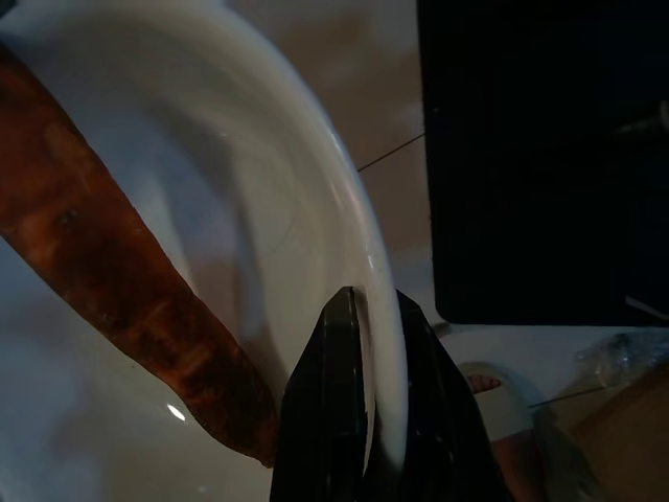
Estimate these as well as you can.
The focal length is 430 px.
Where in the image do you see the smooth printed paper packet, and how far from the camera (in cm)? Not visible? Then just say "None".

None

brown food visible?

Yes.

